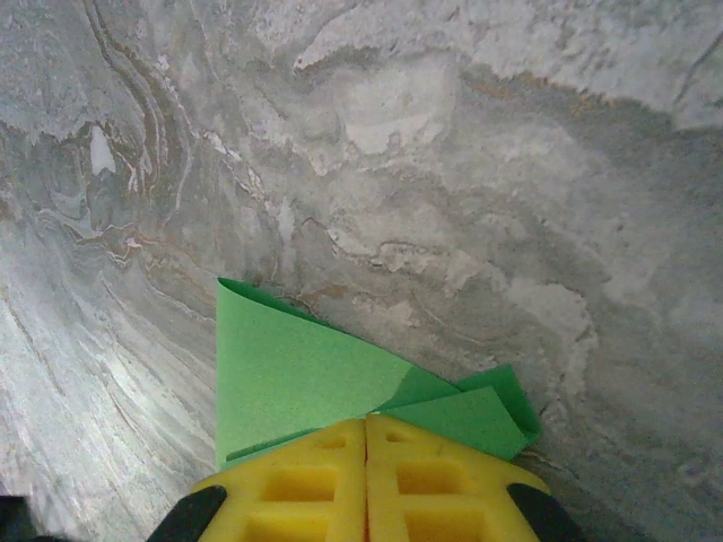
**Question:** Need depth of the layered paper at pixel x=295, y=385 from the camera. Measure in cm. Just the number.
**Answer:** 10.7

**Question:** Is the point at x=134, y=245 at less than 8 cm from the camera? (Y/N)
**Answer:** N

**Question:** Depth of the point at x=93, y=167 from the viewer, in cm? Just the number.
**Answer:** 17.0

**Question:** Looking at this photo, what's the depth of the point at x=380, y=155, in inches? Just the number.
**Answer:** 3.2

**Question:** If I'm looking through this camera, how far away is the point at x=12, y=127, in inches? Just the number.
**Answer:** 9.0

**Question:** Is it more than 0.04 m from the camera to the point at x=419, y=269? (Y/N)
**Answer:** Y

